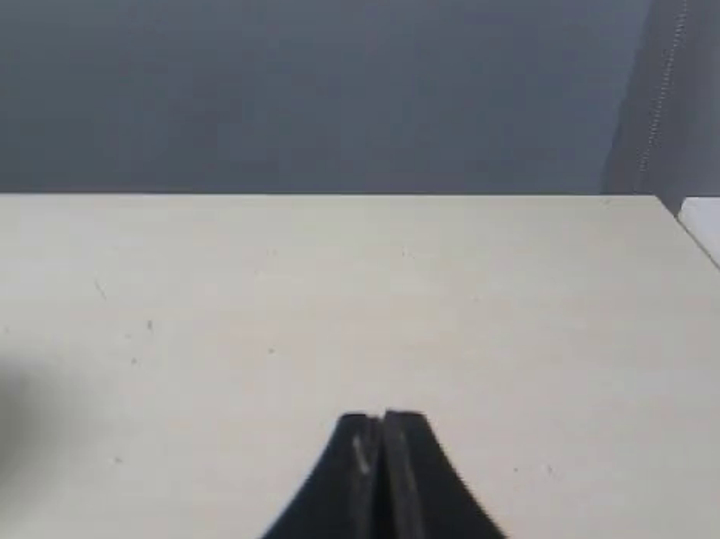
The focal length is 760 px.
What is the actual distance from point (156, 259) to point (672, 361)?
1.243ft

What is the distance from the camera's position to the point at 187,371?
48.2 centimetres

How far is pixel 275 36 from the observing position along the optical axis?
0.859 meters

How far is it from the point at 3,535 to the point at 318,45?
2.094 feet

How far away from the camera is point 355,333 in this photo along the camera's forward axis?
1.710ft

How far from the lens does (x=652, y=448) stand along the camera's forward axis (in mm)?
448

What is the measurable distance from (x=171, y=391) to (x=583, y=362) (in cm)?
26.8

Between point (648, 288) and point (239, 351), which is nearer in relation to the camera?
point (239, 351)

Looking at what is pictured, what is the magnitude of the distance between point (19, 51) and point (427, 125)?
0.468 meters

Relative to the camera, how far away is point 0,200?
0.635 metres

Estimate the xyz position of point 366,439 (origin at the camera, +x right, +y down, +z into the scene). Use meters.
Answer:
(0.001, 0.023, 0.105)

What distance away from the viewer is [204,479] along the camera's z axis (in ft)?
1.357

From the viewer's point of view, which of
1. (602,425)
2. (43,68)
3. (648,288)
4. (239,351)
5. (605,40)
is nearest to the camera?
(602,425)

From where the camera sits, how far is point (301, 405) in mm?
462

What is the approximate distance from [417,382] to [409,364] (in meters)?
0.018

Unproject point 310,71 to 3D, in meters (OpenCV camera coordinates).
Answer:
(-0.057, -0.232, 0.891)

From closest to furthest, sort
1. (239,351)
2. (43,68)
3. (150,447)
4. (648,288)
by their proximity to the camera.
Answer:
(150,447)
(239,351)
(648,288)
(43,68)

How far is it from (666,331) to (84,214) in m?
0.459

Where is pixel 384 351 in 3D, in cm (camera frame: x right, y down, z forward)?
(1.7, 5.5, 50.7)

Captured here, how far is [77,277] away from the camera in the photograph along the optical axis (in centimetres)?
55.7

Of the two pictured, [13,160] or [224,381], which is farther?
[13,160]

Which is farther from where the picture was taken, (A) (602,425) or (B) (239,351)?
(B) (239,351)

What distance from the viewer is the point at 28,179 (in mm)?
918
